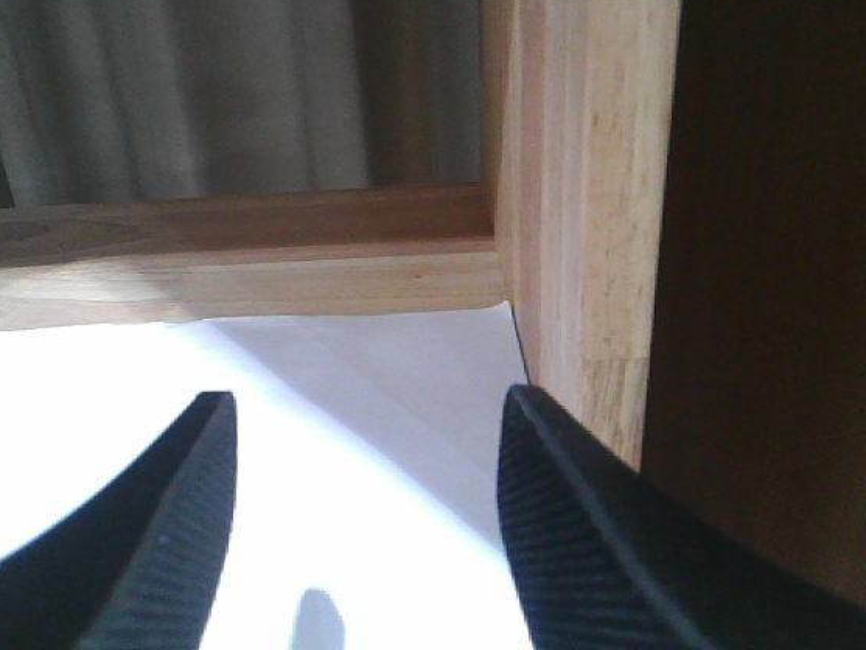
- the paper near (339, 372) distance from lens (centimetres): 29.8
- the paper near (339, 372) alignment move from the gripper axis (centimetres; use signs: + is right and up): (-0.9, -7.9)
